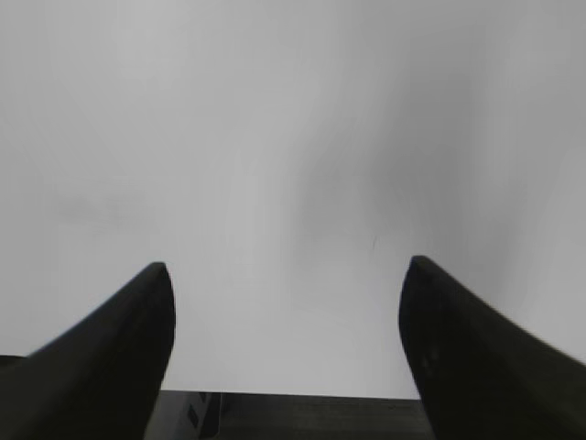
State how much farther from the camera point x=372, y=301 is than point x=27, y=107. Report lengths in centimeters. 5.6
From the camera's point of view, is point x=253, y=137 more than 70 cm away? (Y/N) N
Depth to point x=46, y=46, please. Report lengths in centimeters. 24.8
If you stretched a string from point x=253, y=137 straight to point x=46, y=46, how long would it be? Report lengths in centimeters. 12.2
